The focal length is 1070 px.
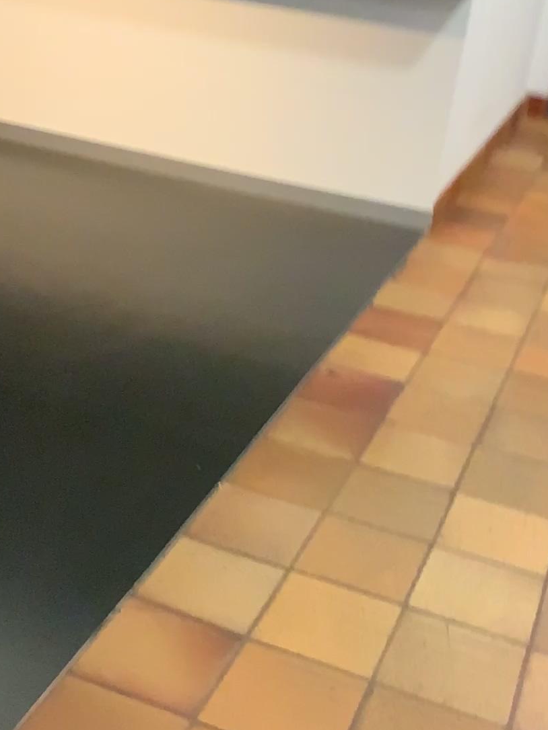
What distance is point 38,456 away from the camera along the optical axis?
2.48 meters

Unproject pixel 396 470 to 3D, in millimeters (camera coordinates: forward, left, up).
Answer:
(2590, -296, -258)

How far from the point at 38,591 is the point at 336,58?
2758mm

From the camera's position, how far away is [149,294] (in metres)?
3.40

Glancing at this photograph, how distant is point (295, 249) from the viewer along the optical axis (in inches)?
153

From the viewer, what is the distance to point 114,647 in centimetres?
192

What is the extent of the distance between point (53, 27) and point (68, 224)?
1.07m

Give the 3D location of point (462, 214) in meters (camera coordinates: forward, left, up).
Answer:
(4.44, -0.76, 0.61)

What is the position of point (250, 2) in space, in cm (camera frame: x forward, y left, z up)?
(415, 9, 136)

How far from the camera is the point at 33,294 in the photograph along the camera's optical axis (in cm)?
332

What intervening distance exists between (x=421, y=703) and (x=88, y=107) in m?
3.38

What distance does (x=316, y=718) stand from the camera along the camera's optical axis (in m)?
1.82

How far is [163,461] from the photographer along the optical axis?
2520 millimetres

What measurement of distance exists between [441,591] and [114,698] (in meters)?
0.74

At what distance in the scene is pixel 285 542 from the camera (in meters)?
2.28

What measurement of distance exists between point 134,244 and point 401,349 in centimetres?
112

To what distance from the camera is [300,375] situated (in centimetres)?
299
